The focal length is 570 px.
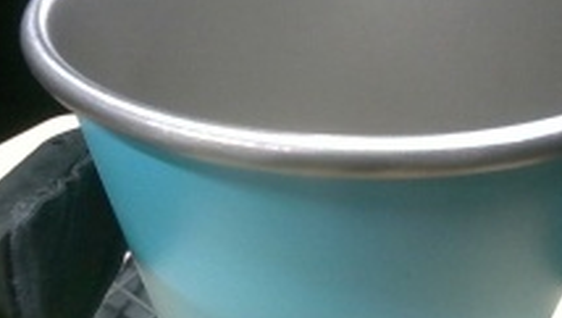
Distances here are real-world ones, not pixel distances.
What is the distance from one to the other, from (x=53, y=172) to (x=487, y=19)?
0.078 meters

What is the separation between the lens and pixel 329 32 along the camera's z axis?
123 mm

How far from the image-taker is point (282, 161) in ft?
0.151

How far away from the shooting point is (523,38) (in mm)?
96

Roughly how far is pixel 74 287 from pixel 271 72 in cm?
6.2

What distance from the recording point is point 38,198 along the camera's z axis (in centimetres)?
7.1

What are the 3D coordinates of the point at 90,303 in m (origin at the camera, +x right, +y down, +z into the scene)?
(-0.027, 0.020, 0.084)

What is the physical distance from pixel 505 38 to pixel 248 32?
0.164 feet

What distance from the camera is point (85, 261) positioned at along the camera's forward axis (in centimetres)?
8.2

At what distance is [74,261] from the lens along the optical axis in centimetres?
7.9

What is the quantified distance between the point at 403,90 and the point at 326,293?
0.244 feet

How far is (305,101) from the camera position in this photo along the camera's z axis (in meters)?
0.128

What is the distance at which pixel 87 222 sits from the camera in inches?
3.20

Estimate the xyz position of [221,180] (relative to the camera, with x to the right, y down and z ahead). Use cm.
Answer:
(-0.5, 0.2, 5.0)

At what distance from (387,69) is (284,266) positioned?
7.7cm

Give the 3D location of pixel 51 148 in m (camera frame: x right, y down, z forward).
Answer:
(-0.034, -0.002, 0.085)

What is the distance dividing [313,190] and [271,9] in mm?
77

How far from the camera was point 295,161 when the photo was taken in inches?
1.80
